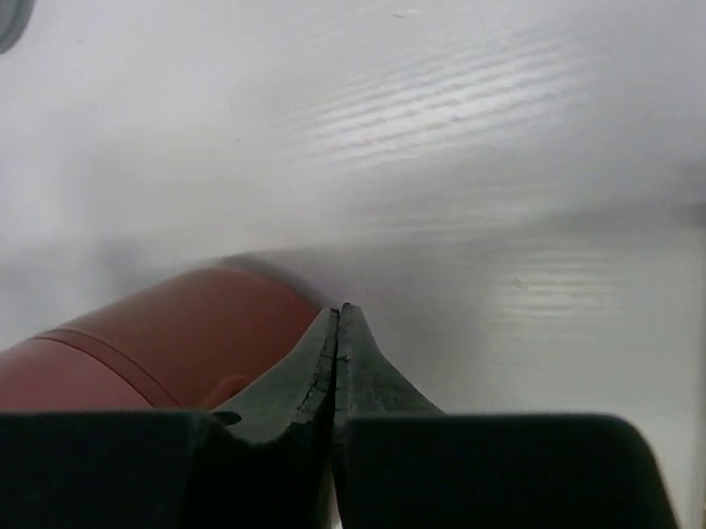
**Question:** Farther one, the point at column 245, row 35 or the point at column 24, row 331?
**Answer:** The point at column 24, row 331.

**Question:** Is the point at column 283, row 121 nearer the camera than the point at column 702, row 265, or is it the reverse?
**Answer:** The point at column 702, row 265.

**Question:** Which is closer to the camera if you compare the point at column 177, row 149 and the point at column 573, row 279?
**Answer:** The point at column 573, row 279.

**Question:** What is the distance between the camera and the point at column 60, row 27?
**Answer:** 27.8 cm.

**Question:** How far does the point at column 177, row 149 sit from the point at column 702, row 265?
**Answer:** 22.9 cm.

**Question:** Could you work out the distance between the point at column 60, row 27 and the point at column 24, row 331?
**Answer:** 24.6 cm.

